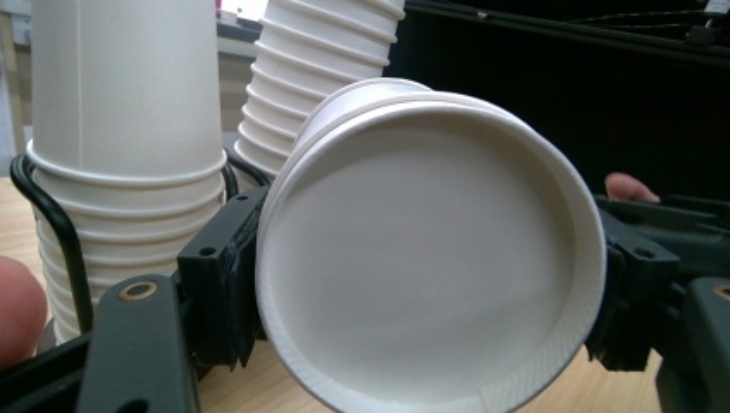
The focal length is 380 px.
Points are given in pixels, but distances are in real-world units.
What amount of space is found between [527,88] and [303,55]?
1.146 metres

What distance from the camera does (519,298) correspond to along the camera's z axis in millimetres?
79

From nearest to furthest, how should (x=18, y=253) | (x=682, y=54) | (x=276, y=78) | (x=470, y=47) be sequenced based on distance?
1. (x=276, y=78)
2. (x=18, y=253)
3. (x=682, y=54)
4. (x=470, y=47)

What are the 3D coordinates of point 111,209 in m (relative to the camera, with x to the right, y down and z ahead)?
(-0.111, 0.001, 0.163)

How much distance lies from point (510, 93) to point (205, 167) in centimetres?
121.3

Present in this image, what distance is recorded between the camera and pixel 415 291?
0.258 ft

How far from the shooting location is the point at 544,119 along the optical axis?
3.809 feet

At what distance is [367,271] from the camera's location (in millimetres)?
78

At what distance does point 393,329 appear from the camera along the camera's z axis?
0.080 metres

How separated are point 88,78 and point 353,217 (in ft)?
0.460

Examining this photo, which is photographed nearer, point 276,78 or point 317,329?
point 317,329

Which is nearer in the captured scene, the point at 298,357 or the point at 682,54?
the point at 298,357

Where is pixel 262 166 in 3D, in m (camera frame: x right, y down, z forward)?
(-0.065, -0.026, 0.239)

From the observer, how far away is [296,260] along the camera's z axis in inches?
3.02

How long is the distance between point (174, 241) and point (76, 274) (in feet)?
0.136

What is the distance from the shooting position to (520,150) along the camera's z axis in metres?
0.073

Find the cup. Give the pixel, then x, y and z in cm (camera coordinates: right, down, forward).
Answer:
(431, 250), at (1.4, 0.9, 7.7)

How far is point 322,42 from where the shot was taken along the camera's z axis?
0.207 meters
